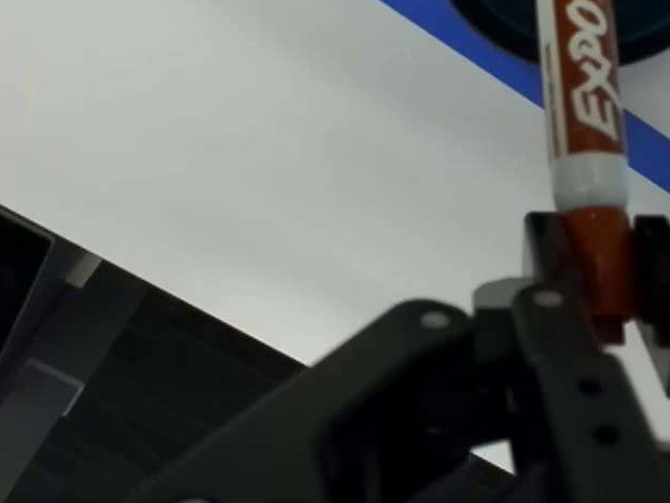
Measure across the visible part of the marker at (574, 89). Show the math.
Real size ~ 1.6 cm
Endpoints: (543, 93), (616, 86)
Size in pixels = sqrt((616 - 543)**2 + (93 - 86)**2) = 73 px
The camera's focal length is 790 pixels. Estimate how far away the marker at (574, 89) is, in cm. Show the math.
Distance = focal length * real size / size in pixels = 790 * 1.6 / 73 = 17.3 cm
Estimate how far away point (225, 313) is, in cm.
47.7
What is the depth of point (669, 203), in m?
0.398
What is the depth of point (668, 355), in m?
0.138
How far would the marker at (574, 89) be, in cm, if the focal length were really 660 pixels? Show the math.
Distance = focal length * real size / size in pixels = 660 * 1.6 / 73 = 14.5 cm
